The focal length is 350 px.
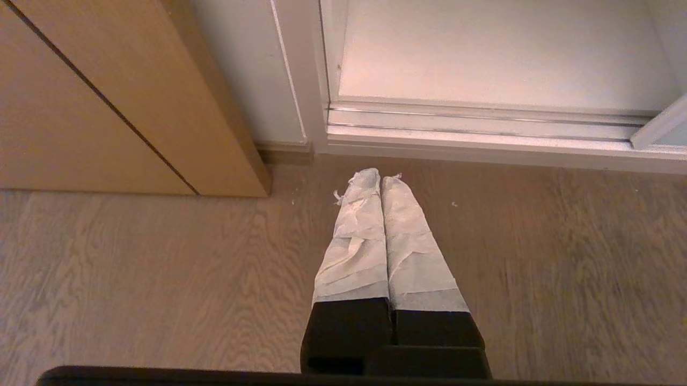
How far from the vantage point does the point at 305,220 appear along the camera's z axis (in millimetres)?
762

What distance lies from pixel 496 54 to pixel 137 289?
97.3 centimetres

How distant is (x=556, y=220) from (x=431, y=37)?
0.530 m

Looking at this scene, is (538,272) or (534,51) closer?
(538,272)

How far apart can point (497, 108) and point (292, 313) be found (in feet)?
2.077

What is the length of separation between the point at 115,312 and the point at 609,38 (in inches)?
51.11

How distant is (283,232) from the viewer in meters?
0.753

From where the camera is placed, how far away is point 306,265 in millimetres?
722

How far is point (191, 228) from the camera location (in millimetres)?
761

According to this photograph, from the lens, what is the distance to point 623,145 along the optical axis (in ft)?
2.426

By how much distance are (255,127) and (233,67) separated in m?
0.168

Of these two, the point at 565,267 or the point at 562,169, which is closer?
the point at 565,267

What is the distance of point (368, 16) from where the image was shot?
911 millimetres

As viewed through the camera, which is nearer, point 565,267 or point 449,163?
point 565,267

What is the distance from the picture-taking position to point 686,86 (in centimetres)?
77.5

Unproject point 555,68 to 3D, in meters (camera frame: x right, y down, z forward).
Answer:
(0.503, -0.309, 0.821)

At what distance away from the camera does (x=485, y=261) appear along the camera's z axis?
28.19 inches

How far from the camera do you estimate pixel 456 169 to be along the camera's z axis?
0.807 metres

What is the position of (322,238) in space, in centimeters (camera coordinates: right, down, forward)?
(-4.6, 8.6, 74.2)

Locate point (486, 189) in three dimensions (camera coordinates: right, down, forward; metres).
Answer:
(0.321, -0.020, 0.784)

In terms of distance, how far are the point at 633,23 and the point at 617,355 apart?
81.1cm
